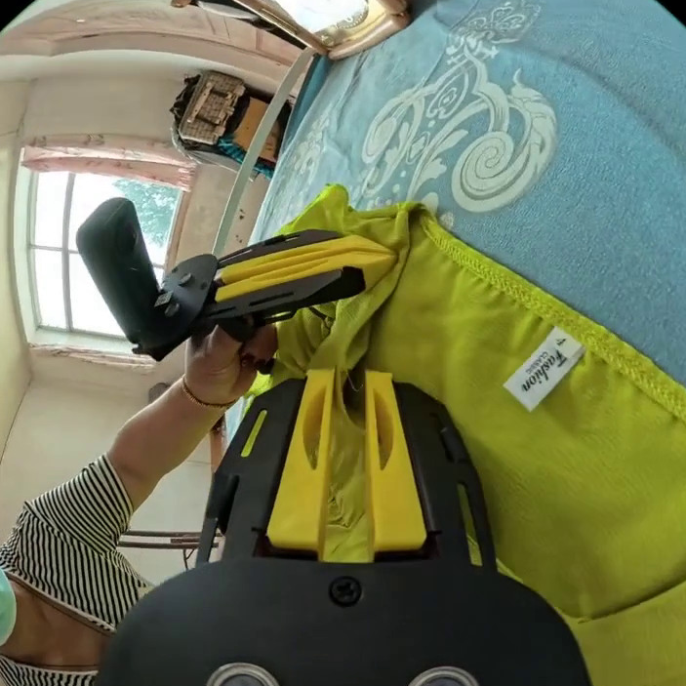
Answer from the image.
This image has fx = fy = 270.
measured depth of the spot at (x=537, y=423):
102 mm.
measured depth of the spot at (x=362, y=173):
306 mm.
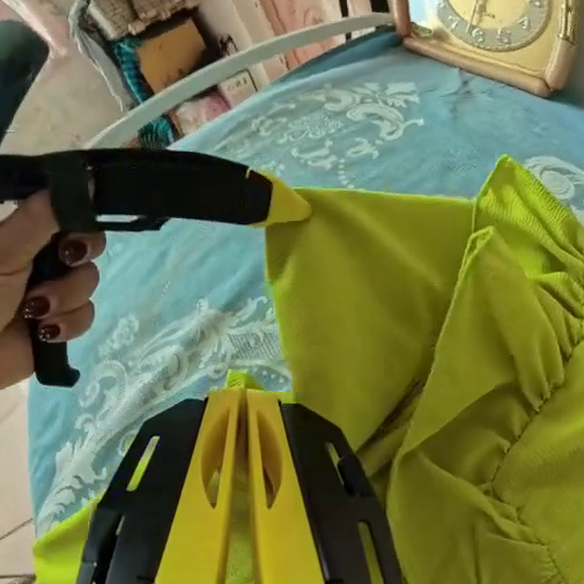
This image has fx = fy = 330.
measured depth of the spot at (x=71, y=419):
309 mm.
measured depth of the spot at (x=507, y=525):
142 mm.
